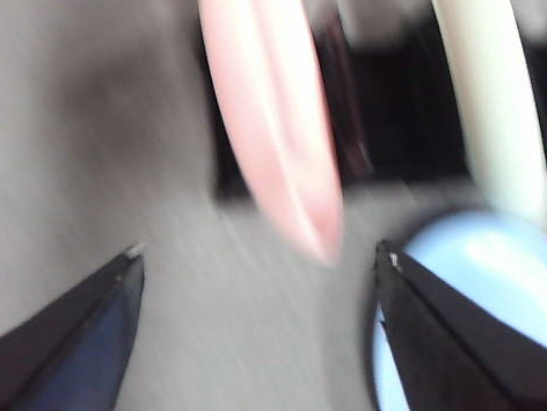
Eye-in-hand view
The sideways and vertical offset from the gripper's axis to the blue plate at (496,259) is 18 cm right and 16 cm down.
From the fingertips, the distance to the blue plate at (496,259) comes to 34 cm.
